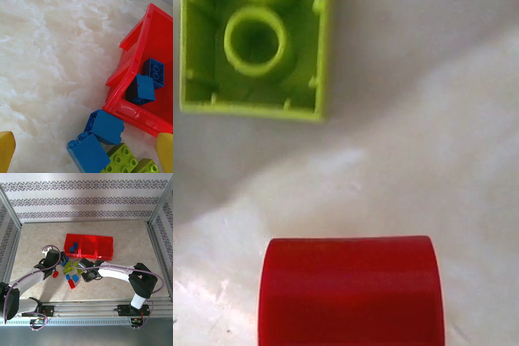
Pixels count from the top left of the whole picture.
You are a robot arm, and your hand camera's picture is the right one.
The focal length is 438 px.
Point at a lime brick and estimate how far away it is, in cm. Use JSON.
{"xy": [255, 36], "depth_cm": 9.9}
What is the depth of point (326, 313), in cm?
7.8
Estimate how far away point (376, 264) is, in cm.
8.2
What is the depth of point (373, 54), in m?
0.113
